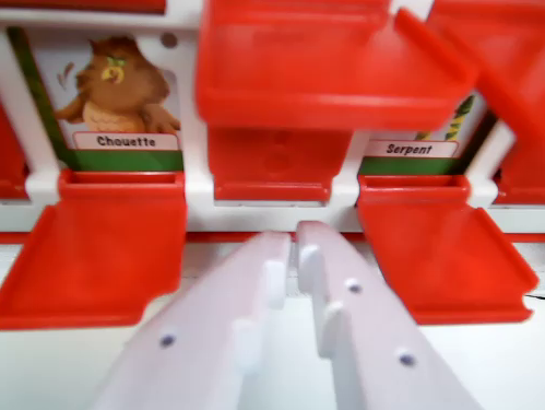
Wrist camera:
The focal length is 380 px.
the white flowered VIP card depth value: Not in the image
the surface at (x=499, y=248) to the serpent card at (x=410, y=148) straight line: 0.027 m
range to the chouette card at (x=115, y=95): 0.071 m
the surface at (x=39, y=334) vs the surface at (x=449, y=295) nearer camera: The surface at (x=449, y=295)
